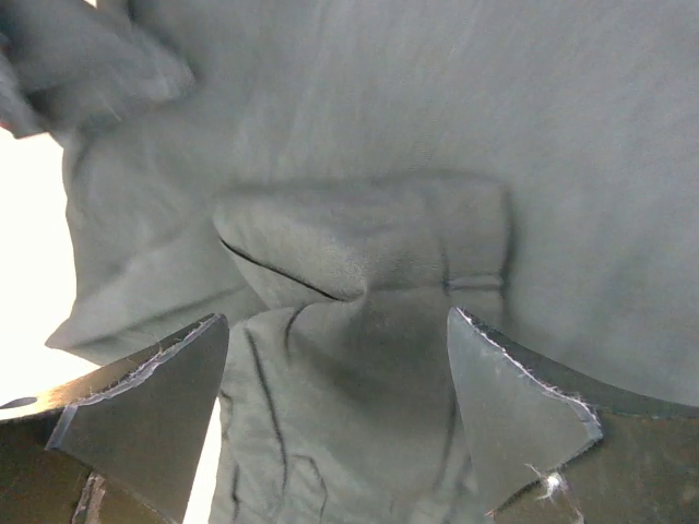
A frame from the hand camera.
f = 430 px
<question>Range to the spot at pixel (253,366)? Give it in cm.</question>
<answer>~24.0 centimeters</answer>
<question>i need the depth for the spot at pixel (32,43)
Give it in cm.</question>
<answer>~16.9 centimeters</answer>
<question>Please tell me whether the spot at pixel (360,69) or the spot at pixel (236,175) is farther from the camera.</question>
<answer>The spot at pixel (236,175)</answer>
<question>Estimate the distance that separates the spot at pixel (442,206) and the spot at pixel (375,492). Give it in cm.</question>
<answer>~15.3 centimeters</answer>
<question>What's the camera's distance to the spot at pixel (330,203)? Give it in cm.</question>
<answer>~21.5 centimeters</answer>
<question>Say the depth of the spot at pixel (375,492). Give it in cm.</question>
<answer>~22.7 centimeters</answer>
